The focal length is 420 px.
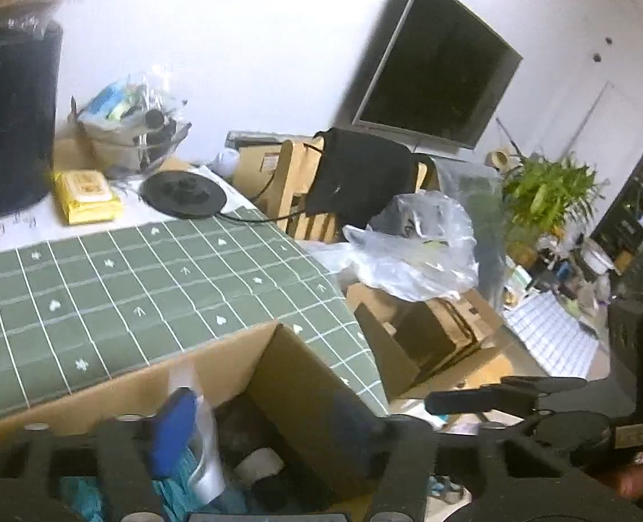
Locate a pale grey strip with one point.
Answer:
[201, 434]

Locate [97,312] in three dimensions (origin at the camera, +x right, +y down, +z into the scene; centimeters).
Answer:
(-26.7, 5.8, 45.1)

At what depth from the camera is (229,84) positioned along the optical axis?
1032 millimetres

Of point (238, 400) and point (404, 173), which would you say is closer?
point (238, 400)

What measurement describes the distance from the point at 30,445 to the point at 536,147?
3213 mm

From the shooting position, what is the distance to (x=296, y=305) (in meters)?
0.611

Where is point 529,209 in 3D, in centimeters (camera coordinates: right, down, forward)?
(76.3, -19.8, 140.0)

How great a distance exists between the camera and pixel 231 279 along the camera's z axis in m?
0.599

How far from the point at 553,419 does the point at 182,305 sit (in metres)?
0.449

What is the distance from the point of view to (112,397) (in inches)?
8.90

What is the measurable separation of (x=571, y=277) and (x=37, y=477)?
2.519m

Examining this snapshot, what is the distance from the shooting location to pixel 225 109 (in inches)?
42.52

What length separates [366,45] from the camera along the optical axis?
122.8 cm

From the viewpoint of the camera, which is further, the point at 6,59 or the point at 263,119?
the point at 263,119

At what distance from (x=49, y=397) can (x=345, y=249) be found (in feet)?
1.926

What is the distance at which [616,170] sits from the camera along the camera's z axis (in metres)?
2.339

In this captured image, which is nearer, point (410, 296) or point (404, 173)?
point (410, 296)

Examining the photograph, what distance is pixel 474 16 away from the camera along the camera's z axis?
1264mm
